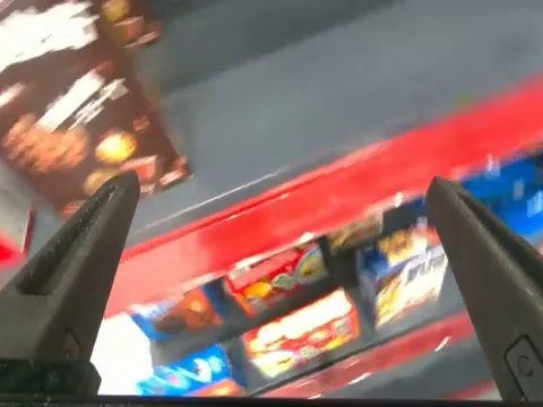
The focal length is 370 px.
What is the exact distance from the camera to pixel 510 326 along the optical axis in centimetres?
8.4

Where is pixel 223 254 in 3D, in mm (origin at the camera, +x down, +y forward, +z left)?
(31, 222, 29)

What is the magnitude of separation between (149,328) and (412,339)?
1.222ft

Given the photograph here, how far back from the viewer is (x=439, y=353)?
501 mm

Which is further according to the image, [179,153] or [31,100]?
[179,153]

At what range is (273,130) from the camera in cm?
24.6

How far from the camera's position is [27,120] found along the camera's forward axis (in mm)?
170

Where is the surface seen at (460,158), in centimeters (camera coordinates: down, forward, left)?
(-2.7, 22.9, -11.5)

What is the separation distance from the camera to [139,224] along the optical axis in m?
0.220

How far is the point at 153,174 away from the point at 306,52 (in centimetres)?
15.6

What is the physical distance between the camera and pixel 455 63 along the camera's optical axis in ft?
0.819

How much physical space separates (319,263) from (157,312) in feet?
0.798

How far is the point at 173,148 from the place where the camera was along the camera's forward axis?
0.215 m

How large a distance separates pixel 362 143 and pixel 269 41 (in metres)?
0.143

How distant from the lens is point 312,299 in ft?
1.823

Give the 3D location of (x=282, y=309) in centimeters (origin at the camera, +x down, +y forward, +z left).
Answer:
(15.9, 55.5, -1.6)

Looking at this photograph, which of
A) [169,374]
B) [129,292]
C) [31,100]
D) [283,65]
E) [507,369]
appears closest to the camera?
[507,369]

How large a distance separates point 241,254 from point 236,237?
0.012 metres

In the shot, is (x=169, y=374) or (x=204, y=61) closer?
(x=204, y=61)

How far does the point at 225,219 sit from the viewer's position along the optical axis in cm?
21.5

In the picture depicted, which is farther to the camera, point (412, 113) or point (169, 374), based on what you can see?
point (169, 374)

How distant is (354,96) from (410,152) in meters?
0.056

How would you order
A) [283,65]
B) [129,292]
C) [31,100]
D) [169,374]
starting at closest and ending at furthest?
[31,100], [129,292], [283,65], [169,374]
